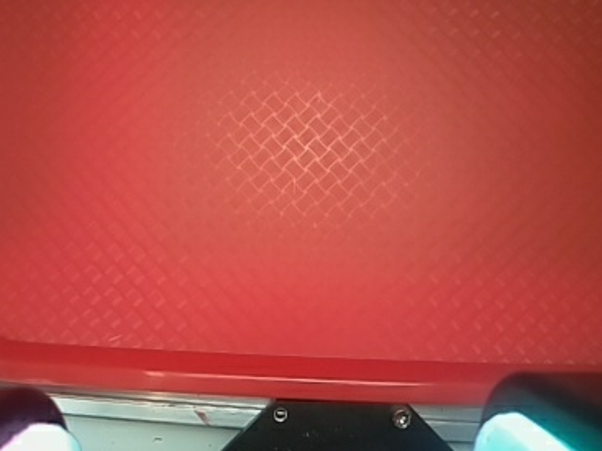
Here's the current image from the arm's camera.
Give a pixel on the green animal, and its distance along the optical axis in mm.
green animal not found

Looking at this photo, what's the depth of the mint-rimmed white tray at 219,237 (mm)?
no mint-rimmed white tray visible

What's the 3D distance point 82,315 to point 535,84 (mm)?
273mm

